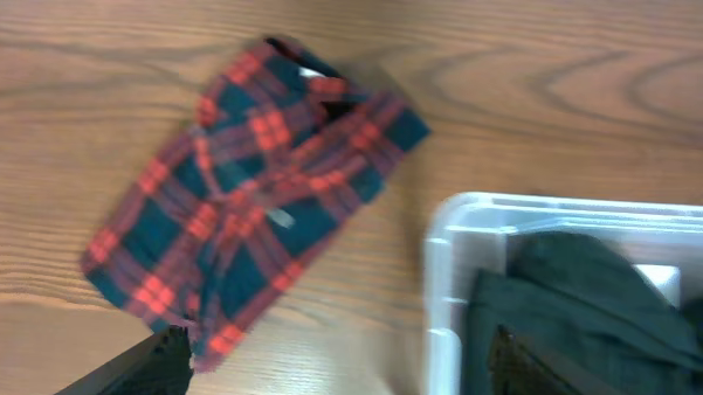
Which sits nearest the claw tips: the container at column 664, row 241 or the green cloth at column 574, row 299? Tell me briefly.
Answer:
The green cloth sits closer.
